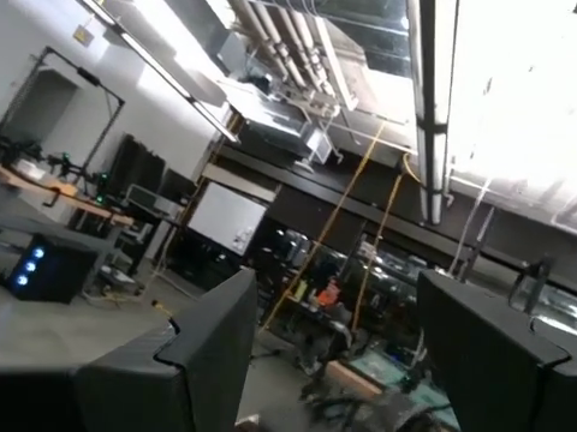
> Guess how far the point at <17, 171> is from the lens.
2.84 metres
> Looking at this photo, is the point at <190, 372> or the point at <90, 343> farther from where the picture was taken?
The point at <90, 343>
> Who's farther from the camera here, the point at <172, 148> or the point at <75, 259>?
The point at <172, 148>
